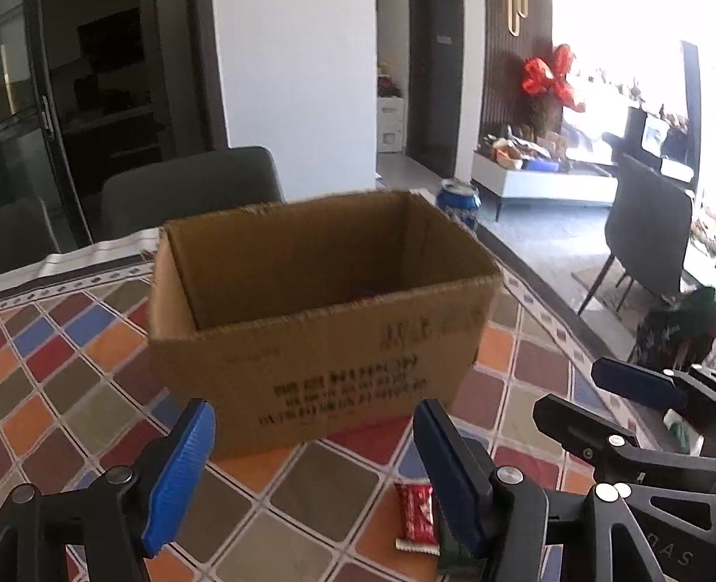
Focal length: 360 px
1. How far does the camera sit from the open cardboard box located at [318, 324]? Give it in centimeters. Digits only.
19.6
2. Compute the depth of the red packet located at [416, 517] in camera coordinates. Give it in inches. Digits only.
8.6
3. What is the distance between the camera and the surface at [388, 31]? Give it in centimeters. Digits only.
304.0
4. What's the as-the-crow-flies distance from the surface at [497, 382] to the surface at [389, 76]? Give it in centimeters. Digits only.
379.9
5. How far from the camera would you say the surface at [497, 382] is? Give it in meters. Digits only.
0.343
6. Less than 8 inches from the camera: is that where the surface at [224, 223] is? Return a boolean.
false
